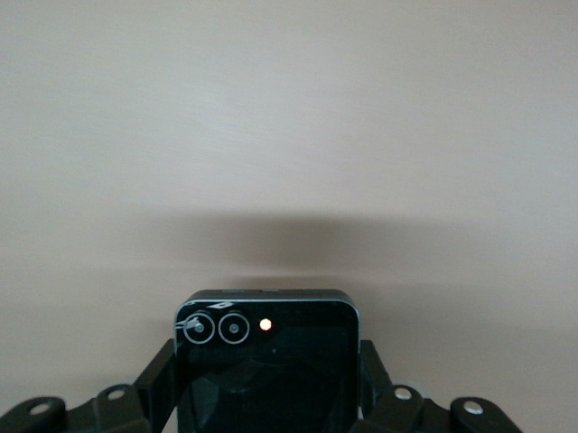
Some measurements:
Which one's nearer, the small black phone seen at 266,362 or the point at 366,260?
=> the small black phone seen at 266,362
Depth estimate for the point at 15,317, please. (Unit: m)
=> 0.207 meters
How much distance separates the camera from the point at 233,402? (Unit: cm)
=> 14.1 centimeters
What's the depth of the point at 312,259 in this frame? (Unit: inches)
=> 8.2 inches
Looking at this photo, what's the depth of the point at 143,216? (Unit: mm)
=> 202 millimeters
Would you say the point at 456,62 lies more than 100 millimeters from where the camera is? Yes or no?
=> yes
